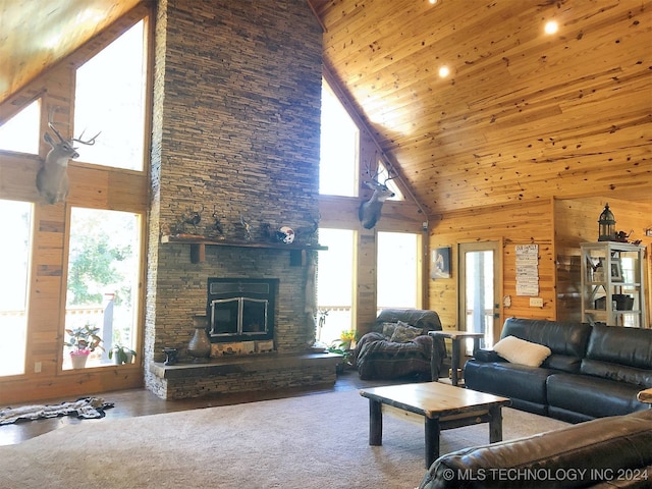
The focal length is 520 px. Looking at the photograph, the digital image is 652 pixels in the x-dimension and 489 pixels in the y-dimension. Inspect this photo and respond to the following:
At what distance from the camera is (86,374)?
235 inches

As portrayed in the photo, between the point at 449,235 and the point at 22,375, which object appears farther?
the point at 449,235

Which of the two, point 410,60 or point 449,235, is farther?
point 449,235

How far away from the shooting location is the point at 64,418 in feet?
16.0

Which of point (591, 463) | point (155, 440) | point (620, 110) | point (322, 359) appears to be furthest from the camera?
point (322, 359)

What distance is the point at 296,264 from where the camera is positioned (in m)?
6.86

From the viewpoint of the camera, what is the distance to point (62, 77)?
6.02 metres

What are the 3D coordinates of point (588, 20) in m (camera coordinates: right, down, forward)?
(2.51, -2.14, 4.93)

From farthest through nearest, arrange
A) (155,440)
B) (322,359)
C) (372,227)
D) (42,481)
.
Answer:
(372,227)
(322,359)
(155,440)
(42,481)

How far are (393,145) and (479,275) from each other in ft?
8.04

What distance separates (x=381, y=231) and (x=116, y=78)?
177 inches

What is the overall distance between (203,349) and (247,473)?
263cm

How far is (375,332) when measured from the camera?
303 inches

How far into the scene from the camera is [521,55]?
224 inches

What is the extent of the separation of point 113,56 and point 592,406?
6.49 m

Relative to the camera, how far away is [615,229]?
7.51 meters

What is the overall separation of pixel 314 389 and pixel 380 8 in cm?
479

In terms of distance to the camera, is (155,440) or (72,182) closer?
(155,440)

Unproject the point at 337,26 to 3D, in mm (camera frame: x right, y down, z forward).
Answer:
(164, -3037, 7191)

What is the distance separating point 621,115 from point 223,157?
4.51 metres

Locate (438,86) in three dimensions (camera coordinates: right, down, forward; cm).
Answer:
(147, -207, 673)

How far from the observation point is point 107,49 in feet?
20.8

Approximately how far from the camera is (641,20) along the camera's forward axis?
4.62 m
